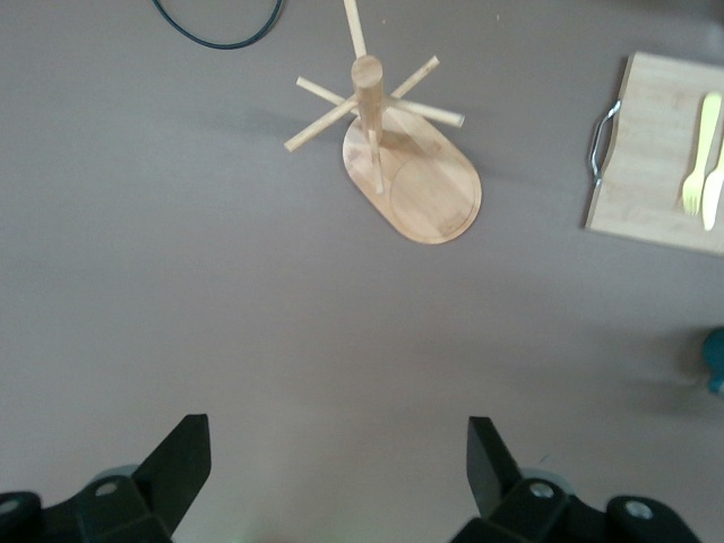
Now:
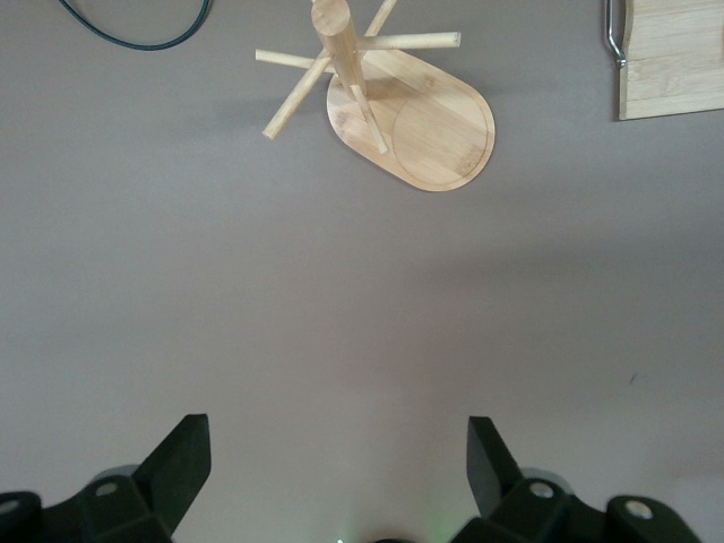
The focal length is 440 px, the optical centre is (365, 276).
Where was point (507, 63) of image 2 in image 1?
[505, 153]
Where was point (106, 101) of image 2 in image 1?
[153, 75]
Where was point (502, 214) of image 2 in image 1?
[467, 278]
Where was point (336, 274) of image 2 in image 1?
[307, 287]
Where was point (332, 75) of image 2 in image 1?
[355, 116]
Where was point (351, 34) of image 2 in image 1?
[379, 91]
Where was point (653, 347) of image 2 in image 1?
[567, 435]
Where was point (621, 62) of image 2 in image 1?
[597, 181]
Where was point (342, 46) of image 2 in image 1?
[369, 98]
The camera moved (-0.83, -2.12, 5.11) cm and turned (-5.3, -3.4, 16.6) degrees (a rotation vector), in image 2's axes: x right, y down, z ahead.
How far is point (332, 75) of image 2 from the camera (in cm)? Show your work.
Same point in image 1: (355, 116)
Lens distortion: small
With the camera's turn undone = (355, 116) rotated by (5.3, 3.4, -16.6) degrees = (328, 75)
Parallax in x = 328 - 332 = -4 px, too small to triangulate
Depth by eye ≈ 54.6 cm
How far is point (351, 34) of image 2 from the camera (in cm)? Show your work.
Same point in image 1: (379, 91)
Lens distortion: small
With the camera's turn undone = (379, 91) rotated by (5.3, 3.4, -16.6) degrees = (344, 42)
Parallax in y = 42 - 34 = 8 px, too small to triangulate
Depth by eye ≈ 29.2 cm
